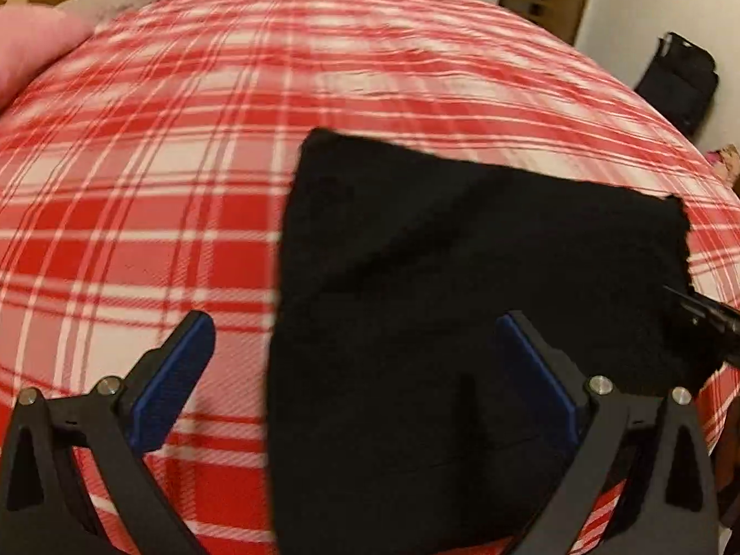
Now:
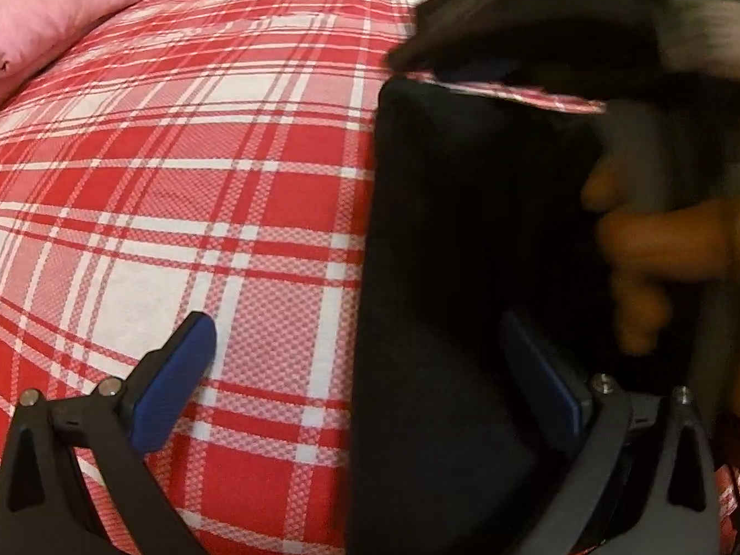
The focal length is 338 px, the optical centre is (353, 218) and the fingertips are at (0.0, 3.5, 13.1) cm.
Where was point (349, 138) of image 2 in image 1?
[273, 203]
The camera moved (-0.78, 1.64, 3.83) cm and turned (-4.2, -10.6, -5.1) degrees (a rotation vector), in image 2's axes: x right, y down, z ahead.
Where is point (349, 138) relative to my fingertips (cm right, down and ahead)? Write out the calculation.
In image 1: (273, 203)
Lens distortion: small
Corrected for the turn = (273, 203) rotated by (4.2, 10.6, 5.1) degrees = (339, 175)
Shift in y = 175 - 138 = 37 px
Pixels from centre = 175 - 218 = -43 px
Depth = (focal length * move down - pixels from centre * move ahead) / shift = (338 * 1.64 - (-43) * 3.83) / 37 = (554.32 - (-164.69)) / 37 = 719.01 / 37 = 19.4 cm
Right of the camera = (x - centre x) * depth / focal length = (349 - 353) * 19.4 / 338 = -0.2 cm
Down from the camera = (y - centre y) * depth / focal length = (138 - 218) * 19.4 / 338 = -4.6 cm
From the fingertips = (right, down, depth) - fingertips = (-0.2, -4.6, 19.4) - (0.0, 3.5, 13.1) = (-0.2, -8.1, 6.3) cm
Between the fingers? no
